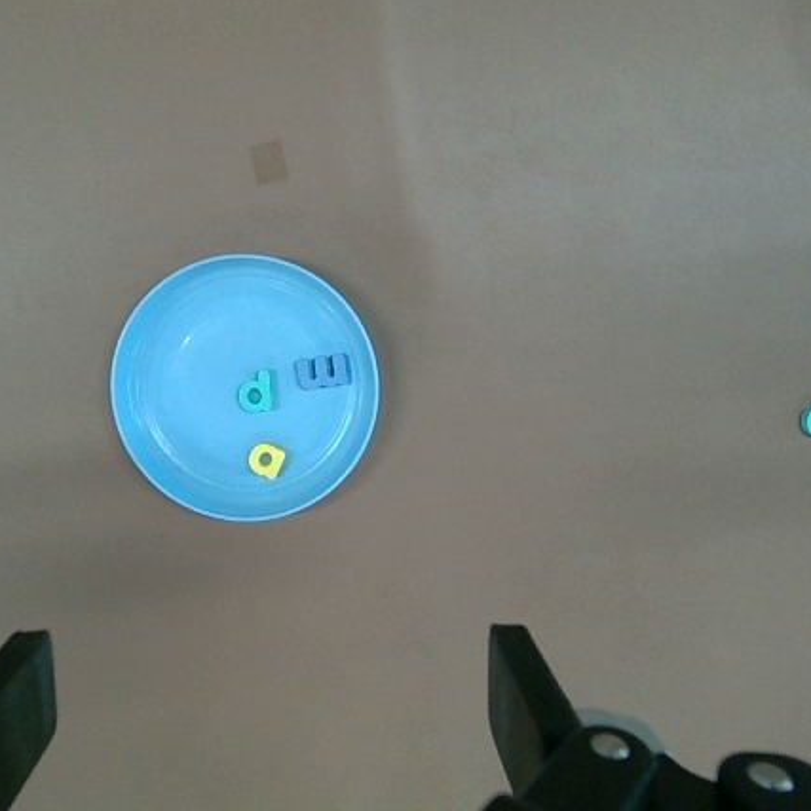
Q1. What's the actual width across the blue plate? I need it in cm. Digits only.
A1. 19.8

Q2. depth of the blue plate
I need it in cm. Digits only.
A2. 55.7

